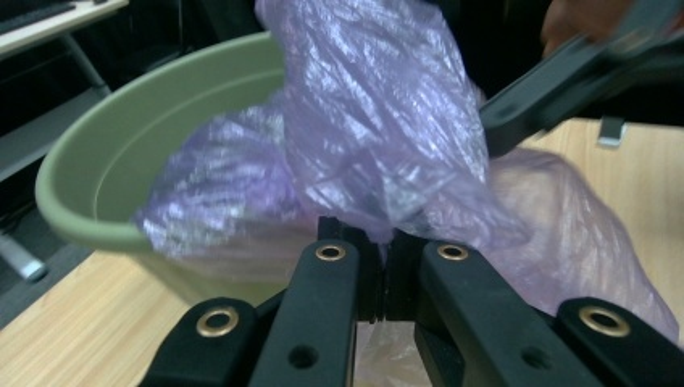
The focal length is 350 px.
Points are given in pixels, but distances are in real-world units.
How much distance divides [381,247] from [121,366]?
332mm

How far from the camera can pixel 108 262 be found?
41.2cm

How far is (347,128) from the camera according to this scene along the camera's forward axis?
102 millimetres

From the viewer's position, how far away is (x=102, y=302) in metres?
0.369

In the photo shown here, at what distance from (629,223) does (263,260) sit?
0.355 metres

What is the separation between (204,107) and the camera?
0.296 metres

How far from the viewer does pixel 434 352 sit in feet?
0.247

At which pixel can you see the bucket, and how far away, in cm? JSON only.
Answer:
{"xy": [104, 170], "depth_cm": 22.7}

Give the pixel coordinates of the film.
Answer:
[379,121]

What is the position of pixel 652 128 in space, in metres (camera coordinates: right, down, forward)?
(0.369, -0.078, 0.413)

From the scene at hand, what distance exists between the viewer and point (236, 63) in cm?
29.2

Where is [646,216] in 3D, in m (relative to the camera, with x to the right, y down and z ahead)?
(0.284, 0.022, 0.324)

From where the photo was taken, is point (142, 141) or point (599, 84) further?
point (142, 141)

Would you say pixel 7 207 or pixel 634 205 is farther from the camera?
pixel 7 207

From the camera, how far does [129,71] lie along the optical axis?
171.0 centimetres

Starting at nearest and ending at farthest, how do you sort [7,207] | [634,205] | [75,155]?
[75,155], [634,205], [7,207]

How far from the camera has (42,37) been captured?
4.046 feet
